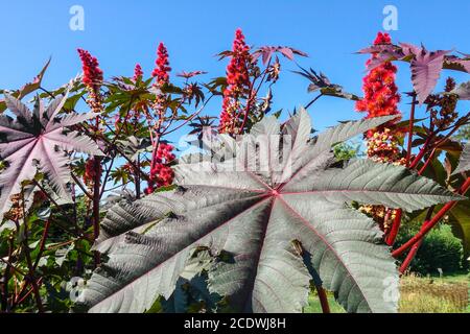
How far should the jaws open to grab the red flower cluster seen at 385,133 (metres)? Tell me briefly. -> For the red flower cluster seen at 385,133, the width is 0.073 meters.
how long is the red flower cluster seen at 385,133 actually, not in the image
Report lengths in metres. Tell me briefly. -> Along its longest axis, the red flower cluster seen at 385,133 measures 0.352 meters.
